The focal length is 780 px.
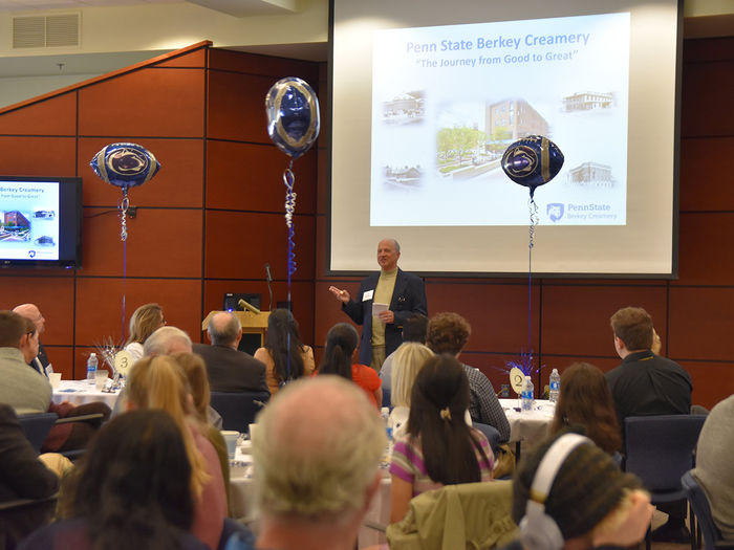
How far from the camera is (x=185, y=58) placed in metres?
7.59

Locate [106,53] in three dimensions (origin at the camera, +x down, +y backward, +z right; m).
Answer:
(-2.32, -8.17, -2.73)

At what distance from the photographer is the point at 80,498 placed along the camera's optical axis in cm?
141

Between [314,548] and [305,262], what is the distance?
22.9 ft

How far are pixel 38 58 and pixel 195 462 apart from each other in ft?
26.0

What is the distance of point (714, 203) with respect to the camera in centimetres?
699

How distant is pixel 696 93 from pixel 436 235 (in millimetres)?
2687

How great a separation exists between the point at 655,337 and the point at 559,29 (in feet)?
10.8

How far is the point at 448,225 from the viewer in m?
7.00

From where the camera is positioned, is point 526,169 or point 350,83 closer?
point 526,169

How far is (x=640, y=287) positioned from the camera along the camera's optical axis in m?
7.07

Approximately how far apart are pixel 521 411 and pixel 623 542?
336 centimetres

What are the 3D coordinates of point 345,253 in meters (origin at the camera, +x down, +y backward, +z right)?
(-0.21, -7.27, -0.20)

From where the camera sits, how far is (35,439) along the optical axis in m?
3.26

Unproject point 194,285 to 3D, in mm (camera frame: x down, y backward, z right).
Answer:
(101, -7492, -1658)

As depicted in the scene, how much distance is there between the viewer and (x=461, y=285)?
24.6 ft

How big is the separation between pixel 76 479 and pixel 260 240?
6.21 meters

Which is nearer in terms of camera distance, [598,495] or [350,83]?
[598,495]

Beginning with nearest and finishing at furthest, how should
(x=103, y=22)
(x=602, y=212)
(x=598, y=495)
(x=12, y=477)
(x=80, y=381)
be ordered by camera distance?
1. (x=598, y=495)
2. (x=12, y=477)
3. (x=80, y=381)
4. (x=602, y=212)
5. (x=103, y=22)

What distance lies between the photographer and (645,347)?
3951 millimetres

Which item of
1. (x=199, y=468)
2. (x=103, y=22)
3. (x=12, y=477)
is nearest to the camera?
(x=199, y=468)

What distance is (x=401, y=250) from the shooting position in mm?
7133

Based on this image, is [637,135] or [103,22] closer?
[637,135]
